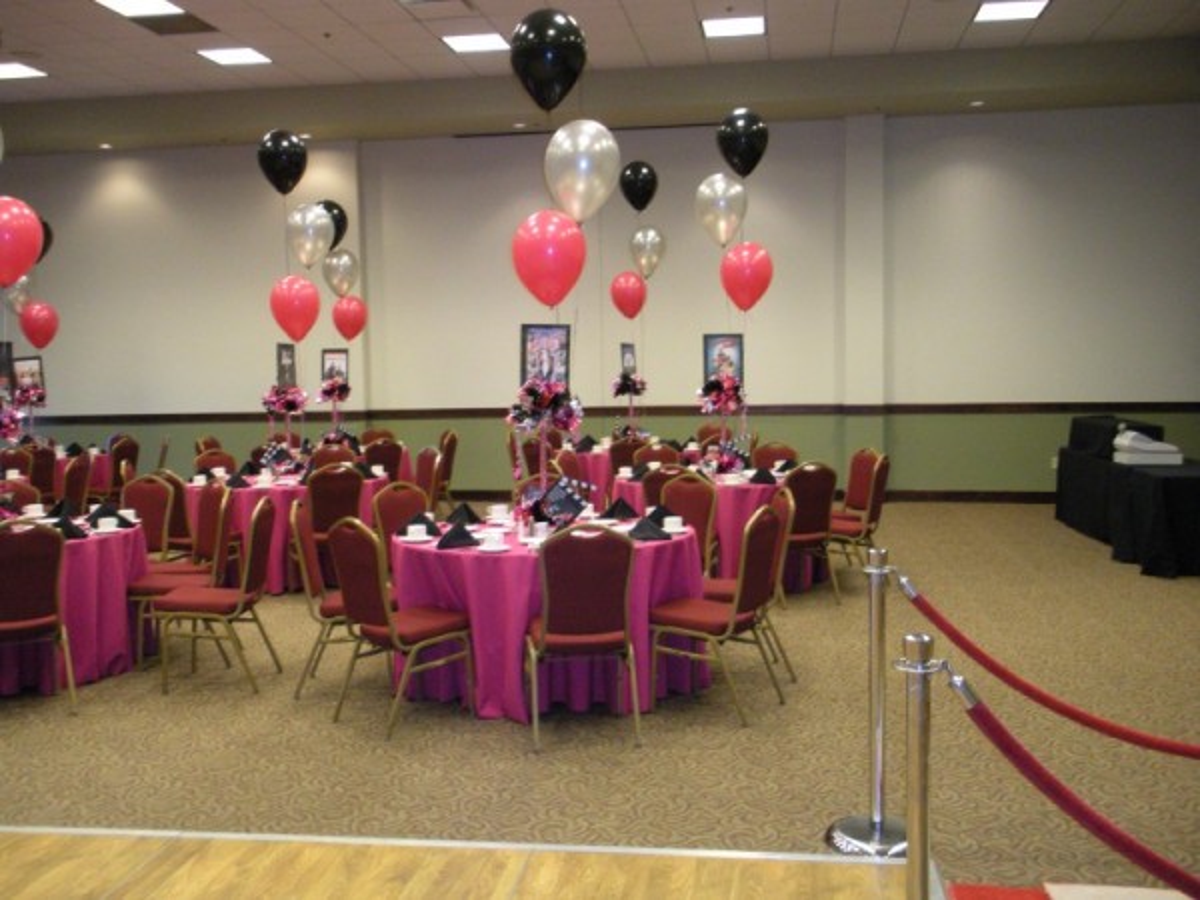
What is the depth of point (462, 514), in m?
5.850
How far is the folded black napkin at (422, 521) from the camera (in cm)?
561.3
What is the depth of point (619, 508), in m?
6.023
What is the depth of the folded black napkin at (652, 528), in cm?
537.1
